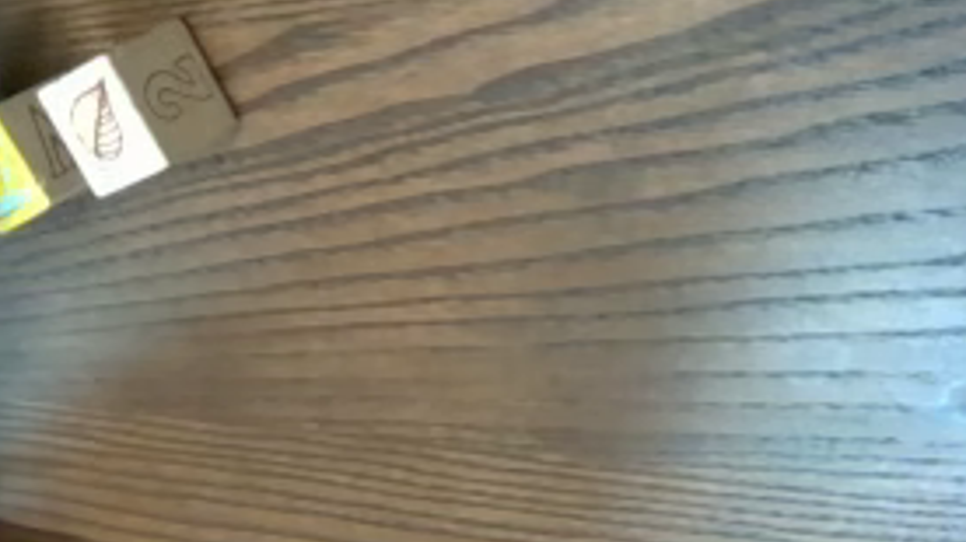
the block near (138,110) - width = 41 millimeters
